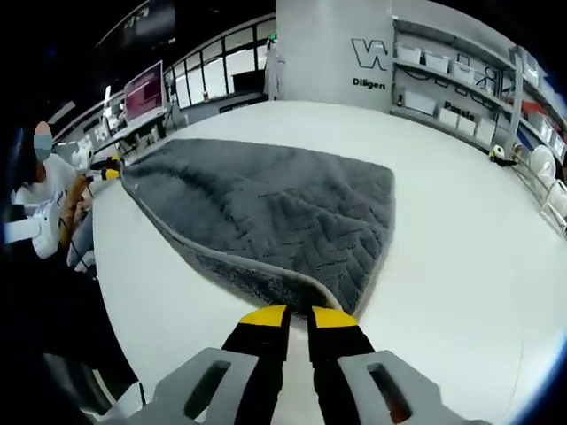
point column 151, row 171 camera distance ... 12.8 inches
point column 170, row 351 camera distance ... 4.0 inches
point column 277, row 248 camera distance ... 6.8 inches
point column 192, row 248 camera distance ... 7.0 inches
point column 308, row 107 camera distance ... 31.9 inches
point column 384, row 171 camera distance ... 11.0 inches
